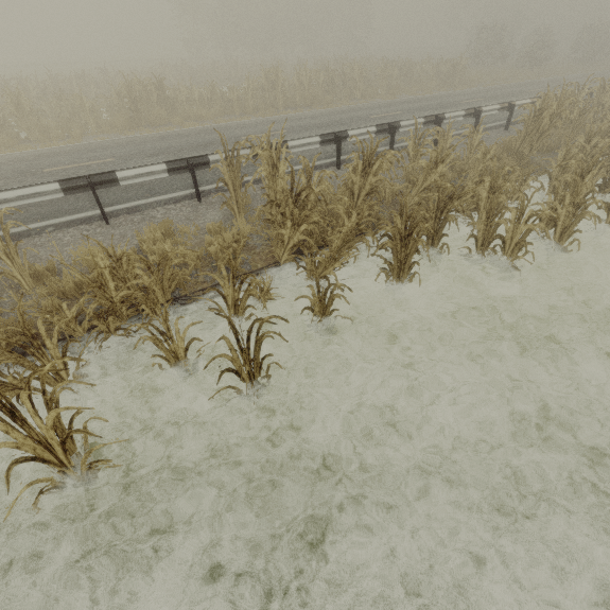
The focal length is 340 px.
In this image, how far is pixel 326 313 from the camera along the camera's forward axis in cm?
501

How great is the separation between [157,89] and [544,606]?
19.8 metres

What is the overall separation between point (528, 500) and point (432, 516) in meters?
1.05

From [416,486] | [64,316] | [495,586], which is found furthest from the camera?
[64,316]

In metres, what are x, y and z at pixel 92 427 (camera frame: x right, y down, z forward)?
(-2.69, 1.55, 4.40)

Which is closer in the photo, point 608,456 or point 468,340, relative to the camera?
point 608,456

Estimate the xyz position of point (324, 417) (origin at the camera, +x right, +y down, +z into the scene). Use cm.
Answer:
(25, 145, 433)

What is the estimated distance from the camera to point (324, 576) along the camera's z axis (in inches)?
120

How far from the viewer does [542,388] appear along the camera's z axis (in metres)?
4.50

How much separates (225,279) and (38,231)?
195 inches

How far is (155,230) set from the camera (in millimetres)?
6185

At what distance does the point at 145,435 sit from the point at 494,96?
73.2ft

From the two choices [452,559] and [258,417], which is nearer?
[452,559]

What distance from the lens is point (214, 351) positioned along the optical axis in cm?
531

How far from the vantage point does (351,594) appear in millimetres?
2925

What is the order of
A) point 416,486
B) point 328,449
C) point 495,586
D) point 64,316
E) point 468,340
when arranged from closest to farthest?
point 495,586
point 416,486
point 328,449
point 64,316
point 468,340

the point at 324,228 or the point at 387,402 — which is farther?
the point at 324,228

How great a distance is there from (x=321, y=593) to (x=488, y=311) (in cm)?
486

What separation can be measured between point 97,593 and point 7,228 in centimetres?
480

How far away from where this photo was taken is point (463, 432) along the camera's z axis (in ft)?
13.3

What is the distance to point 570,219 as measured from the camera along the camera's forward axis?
20.3ft

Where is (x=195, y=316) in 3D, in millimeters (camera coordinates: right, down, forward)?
(-1747, 191, 5515)
